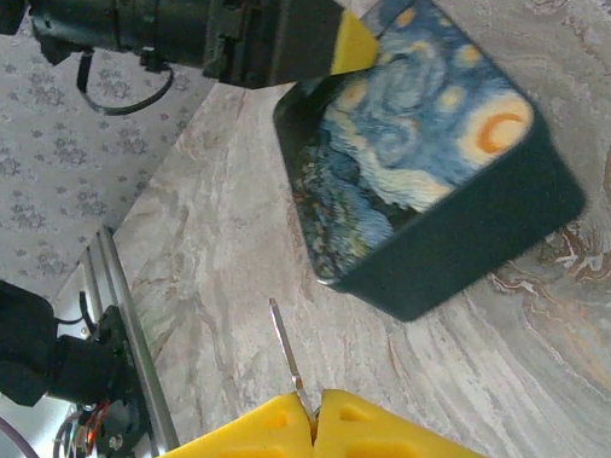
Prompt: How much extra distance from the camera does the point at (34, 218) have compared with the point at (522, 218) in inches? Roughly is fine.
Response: 18

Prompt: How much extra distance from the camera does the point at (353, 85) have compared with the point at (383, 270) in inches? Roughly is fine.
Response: 2

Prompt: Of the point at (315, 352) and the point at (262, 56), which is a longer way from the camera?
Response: point at (315, 352)

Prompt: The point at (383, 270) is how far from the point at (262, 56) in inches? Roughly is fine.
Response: 5

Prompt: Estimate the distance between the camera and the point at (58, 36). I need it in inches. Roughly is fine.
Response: 11

